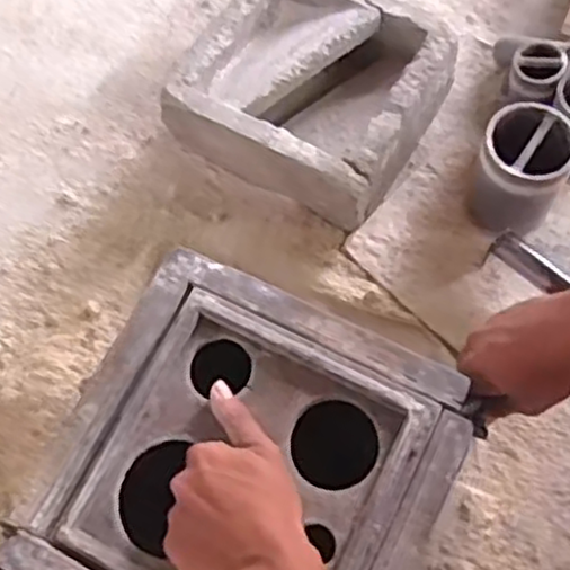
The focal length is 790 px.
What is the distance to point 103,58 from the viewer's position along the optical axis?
80.5cm

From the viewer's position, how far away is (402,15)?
2.279ft

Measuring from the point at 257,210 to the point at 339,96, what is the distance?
0.137 m

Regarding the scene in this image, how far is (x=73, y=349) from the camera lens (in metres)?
0.673

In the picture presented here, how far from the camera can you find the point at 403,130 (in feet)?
2.196

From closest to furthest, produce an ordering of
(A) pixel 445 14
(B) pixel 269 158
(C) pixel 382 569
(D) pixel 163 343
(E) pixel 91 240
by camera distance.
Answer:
(C) pixel 382 569 < (D) pixel 163 343 < (B) pixel 269 158 < (E) pixel 91 240 < (A) pixel 445 14

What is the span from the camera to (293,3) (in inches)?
28.92

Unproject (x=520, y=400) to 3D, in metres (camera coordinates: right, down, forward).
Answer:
(0.166, 0.081, 0.554)

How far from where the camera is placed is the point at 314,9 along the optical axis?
72.5 centimetres

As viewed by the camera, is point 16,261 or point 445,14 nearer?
point 16,261

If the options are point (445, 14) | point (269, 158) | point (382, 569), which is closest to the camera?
point (382, 569)

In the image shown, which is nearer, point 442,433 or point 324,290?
point 442,433

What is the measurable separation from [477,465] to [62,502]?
0.319 m

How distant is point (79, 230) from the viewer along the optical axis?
740 millimetres

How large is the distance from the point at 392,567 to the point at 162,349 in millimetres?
212

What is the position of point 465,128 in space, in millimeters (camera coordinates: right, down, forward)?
(177, -152, 757)

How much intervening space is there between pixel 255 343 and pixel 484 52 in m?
0.428

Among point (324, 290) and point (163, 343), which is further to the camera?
point (324, 290)

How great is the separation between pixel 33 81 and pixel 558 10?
55.0cm

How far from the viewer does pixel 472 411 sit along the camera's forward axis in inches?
23.03

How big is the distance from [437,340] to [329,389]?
0.557 feet

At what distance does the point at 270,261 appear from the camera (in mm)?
708

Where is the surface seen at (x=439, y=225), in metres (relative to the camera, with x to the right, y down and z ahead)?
(0.142, -0.054, 0.716)
